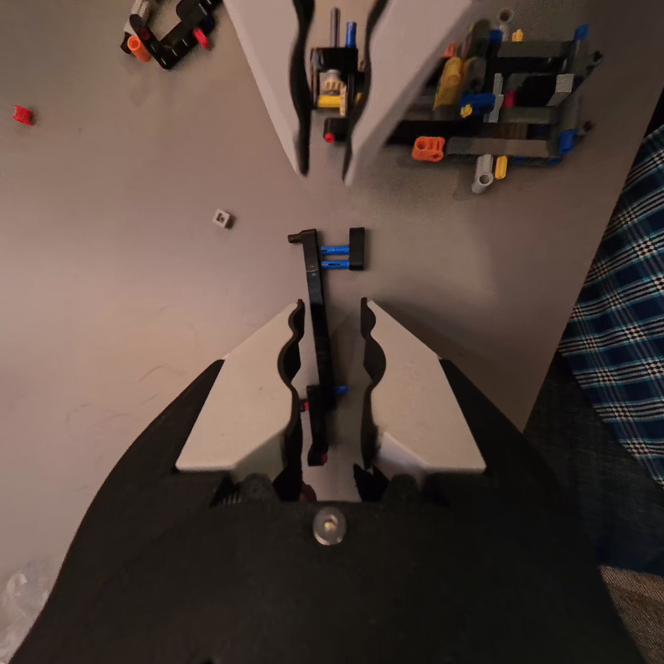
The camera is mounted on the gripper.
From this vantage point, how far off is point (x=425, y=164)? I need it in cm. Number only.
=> 15.1
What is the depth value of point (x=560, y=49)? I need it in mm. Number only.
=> 132
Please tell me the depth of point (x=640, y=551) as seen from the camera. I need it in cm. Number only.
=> 16.4
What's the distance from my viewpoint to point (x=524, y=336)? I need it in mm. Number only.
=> 150
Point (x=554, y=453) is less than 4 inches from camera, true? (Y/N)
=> N
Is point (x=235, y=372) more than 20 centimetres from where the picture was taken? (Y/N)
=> N
